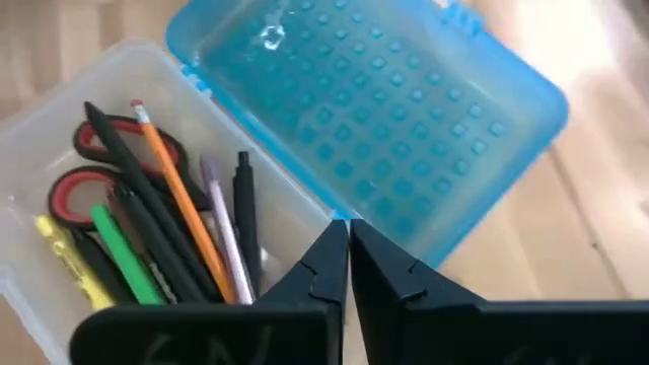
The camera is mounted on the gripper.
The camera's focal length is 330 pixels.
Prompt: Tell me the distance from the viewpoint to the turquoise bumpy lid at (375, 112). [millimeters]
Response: 220 millimeters

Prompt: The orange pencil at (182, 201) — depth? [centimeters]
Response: 17.9 centimeters

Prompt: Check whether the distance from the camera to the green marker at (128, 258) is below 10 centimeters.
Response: nope

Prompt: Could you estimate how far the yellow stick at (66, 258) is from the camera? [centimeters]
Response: 17.6 centimeters

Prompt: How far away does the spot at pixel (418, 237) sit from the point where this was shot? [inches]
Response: 7.8 inches

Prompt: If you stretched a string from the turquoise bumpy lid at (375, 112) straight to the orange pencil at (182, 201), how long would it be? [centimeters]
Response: 13.2 centimeters

